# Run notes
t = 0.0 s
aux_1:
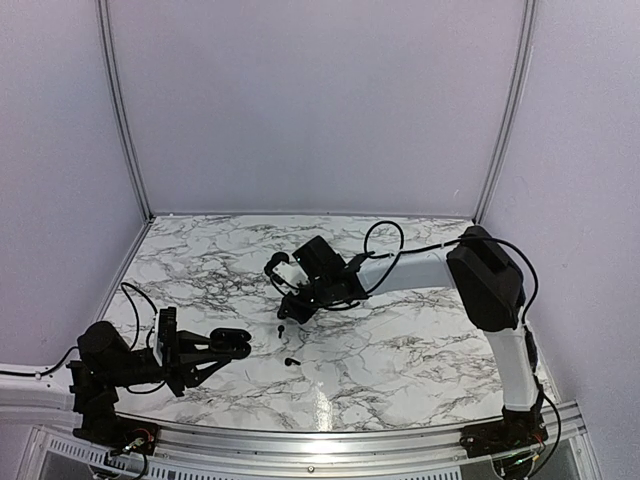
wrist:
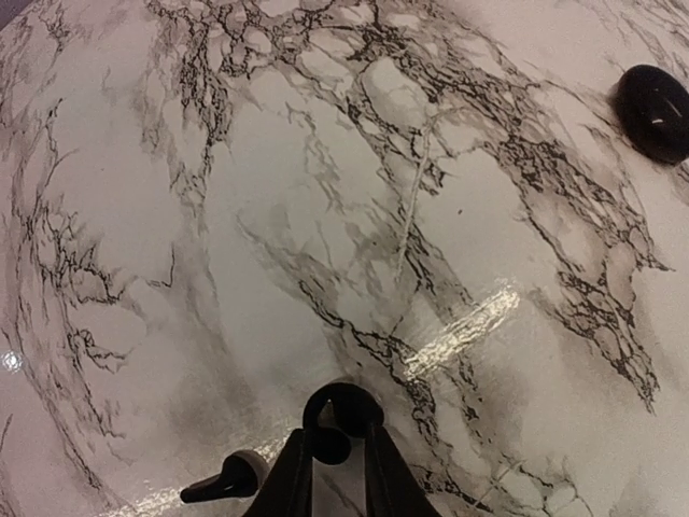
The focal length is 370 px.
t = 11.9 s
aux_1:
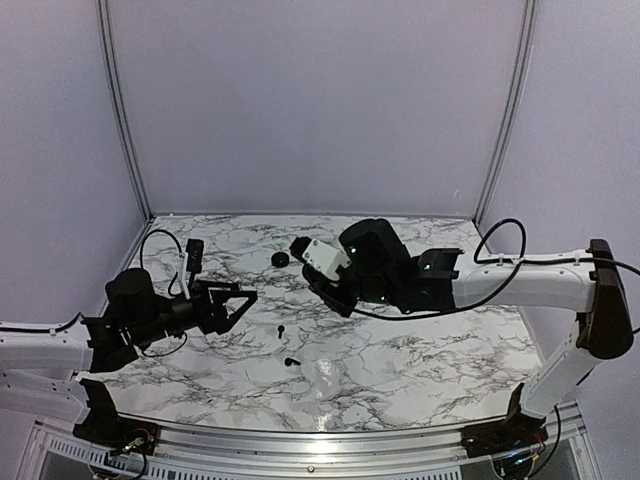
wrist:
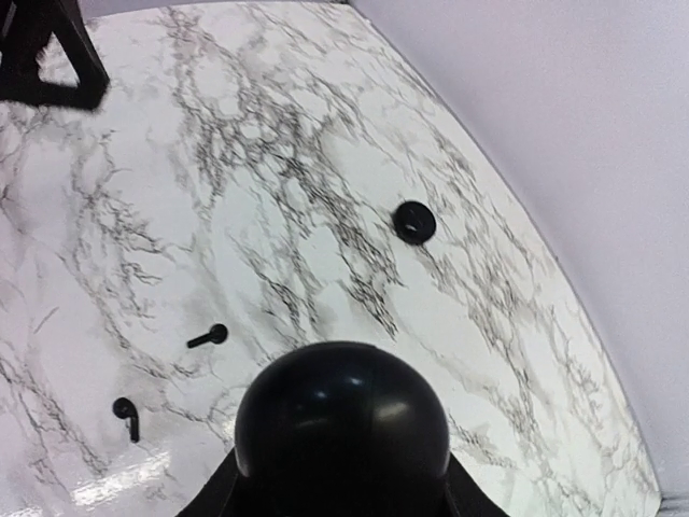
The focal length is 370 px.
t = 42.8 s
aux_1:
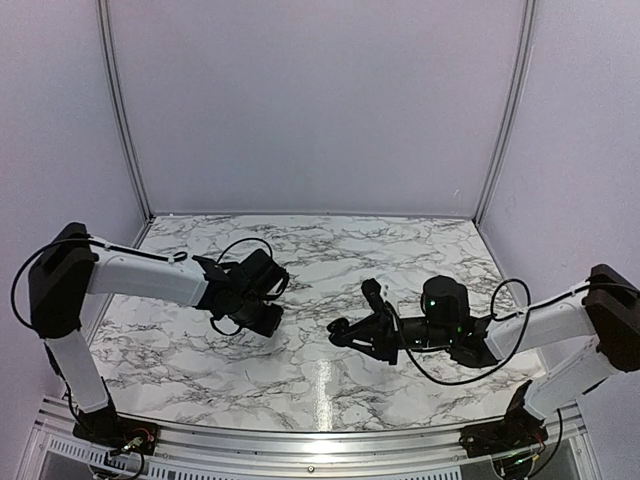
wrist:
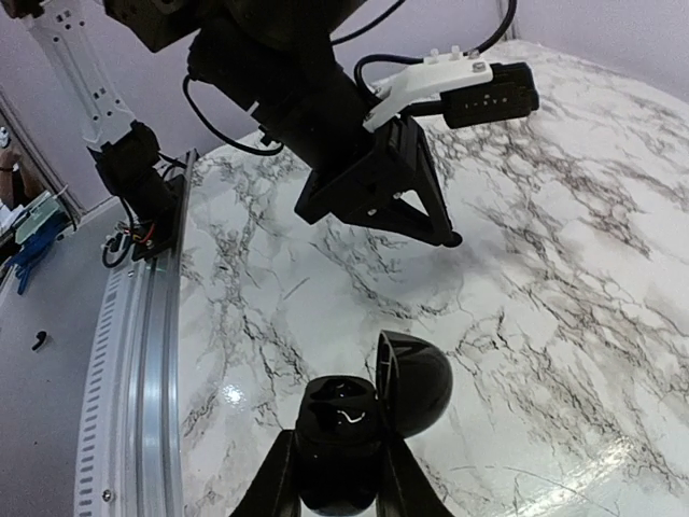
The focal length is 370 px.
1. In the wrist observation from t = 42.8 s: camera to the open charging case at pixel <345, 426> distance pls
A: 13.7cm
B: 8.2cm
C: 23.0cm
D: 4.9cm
B
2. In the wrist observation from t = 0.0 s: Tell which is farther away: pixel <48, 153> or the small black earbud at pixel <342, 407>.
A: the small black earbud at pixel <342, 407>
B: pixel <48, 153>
B
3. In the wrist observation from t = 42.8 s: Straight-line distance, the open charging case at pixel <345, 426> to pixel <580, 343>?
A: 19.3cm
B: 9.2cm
A
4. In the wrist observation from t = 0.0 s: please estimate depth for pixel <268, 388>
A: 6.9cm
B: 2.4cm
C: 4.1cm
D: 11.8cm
D
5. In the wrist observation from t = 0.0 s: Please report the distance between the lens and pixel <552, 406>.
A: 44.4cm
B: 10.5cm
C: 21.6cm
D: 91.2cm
B
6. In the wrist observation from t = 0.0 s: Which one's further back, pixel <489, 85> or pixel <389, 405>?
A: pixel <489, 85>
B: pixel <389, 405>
A
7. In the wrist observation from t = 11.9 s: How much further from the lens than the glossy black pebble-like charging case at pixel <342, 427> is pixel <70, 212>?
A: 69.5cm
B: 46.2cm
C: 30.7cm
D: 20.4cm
D
